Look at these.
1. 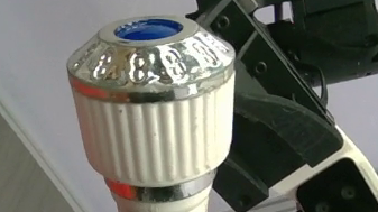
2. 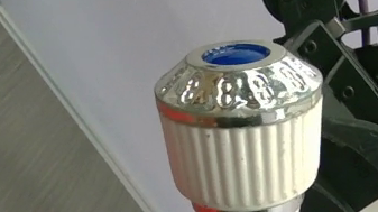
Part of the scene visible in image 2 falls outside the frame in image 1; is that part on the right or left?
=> left
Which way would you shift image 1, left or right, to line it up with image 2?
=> right
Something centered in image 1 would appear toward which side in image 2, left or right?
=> right
